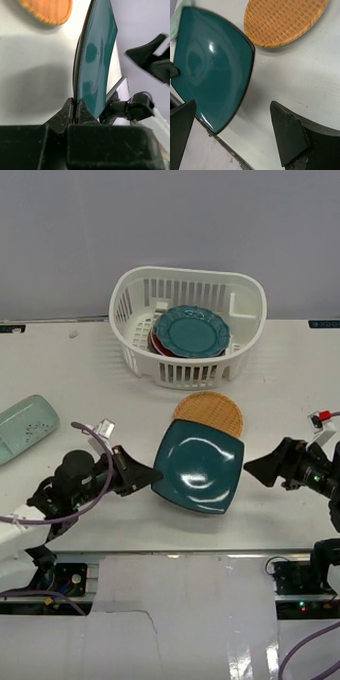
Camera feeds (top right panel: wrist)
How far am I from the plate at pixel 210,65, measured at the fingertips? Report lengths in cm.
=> About 10.0 cm.
